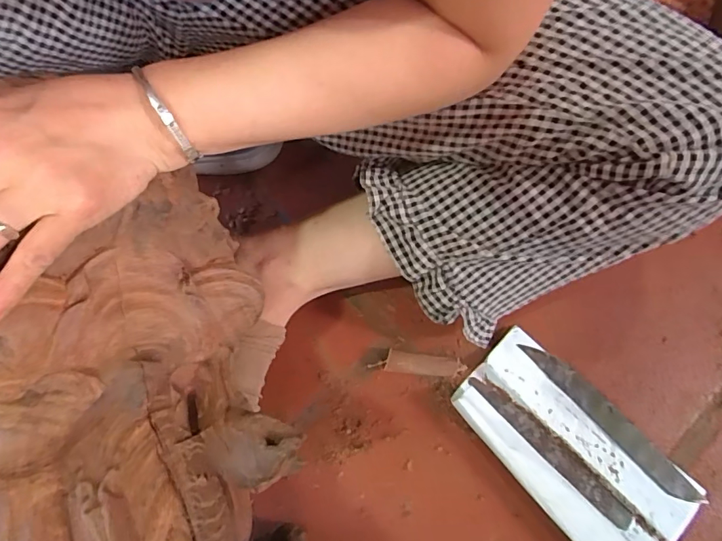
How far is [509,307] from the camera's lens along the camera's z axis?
16.08 inches

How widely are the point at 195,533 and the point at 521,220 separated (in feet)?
0.942

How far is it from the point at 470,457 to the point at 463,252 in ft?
0.632

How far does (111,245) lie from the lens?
0.258 meters

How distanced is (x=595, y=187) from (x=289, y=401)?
11.93 inches

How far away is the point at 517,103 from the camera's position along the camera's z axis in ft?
1.031

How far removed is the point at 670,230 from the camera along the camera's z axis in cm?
33.7

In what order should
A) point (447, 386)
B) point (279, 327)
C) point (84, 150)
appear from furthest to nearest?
point (447, 386)
point (279, 327)
point (84, 150)

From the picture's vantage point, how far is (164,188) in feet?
0.897

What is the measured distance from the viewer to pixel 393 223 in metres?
0.366

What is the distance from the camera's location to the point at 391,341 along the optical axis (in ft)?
1.471

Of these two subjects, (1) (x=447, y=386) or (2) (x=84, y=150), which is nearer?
(2) (x=84, y=150)

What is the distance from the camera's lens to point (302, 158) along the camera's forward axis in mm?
512

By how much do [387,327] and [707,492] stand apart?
314 millimetres

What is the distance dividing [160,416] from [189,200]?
135mm

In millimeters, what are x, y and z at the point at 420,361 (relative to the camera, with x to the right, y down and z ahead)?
(54, 84, 436)

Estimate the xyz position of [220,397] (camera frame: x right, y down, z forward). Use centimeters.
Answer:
(-9.1, 8.2, 29.4)

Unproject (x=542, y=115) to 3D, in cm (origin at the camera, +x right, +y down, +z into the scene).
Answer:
(11.5, -9.9, 30.7)

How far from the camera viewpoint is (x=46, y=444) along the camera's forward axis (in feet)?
0.765

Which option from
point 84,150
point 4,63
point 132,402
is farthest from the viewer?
point 4,63

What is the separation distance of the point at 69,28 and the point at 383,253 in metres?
0.267

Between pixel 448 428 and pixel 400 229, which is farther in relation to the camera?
pixel 448 428
